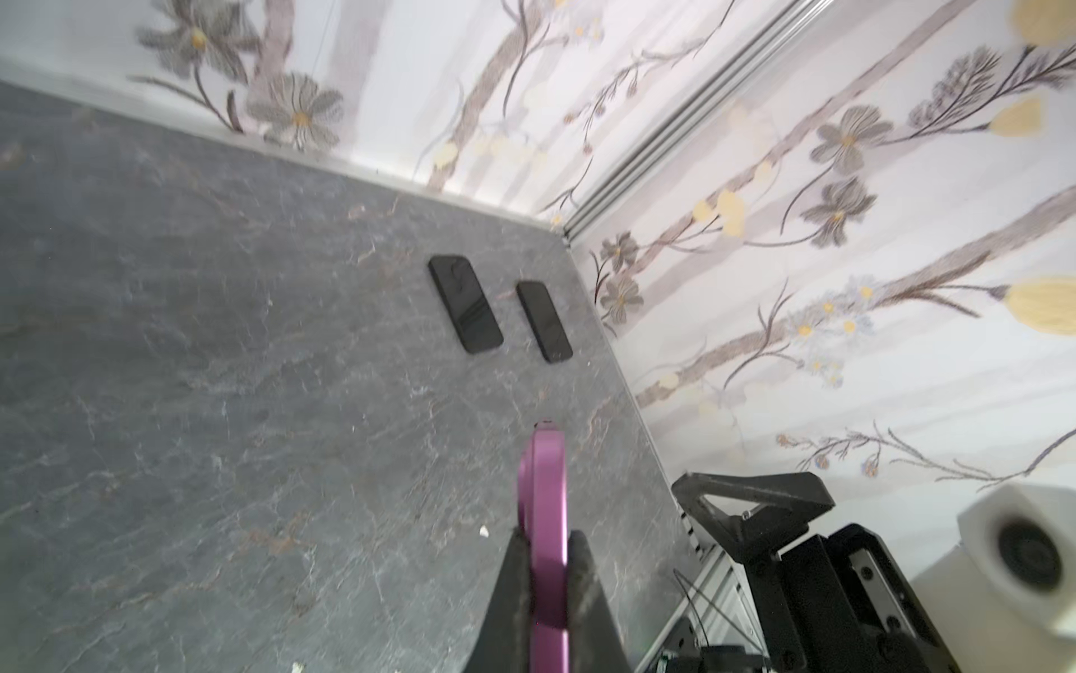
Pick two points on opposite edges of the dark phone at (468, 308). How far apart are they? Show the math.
True span ≈ 15.1 cm
Edges: (444, 255), (487, 349)
Span in the image = √((487 - 444)² + (349 - 255)²) = 103 px
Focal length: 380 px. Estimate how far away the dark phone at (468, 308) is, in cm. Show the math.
Depth = focal length · true span / span in the image = 380 · 15.1 / 103 = 55.7 cm
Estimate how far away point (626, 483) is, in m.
0.646
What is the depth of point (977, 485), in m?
0.536
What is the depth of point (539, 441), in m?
0.086
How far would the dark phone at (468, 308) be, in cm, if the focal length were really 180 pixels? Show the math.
Depth = focal length · true span / span in the image = 180 · 15.1 / 103 = 26.4 cm
